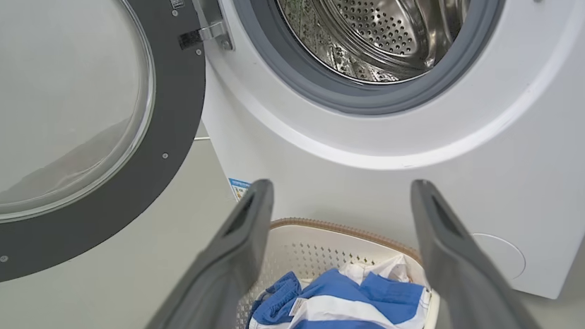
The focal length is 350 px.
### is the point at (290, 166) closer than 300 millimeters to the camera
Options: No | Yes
No

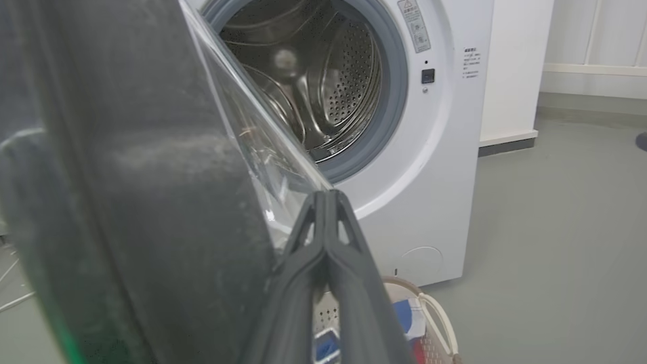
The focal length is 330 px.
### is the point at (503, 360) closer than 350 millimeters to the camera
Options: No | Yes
No

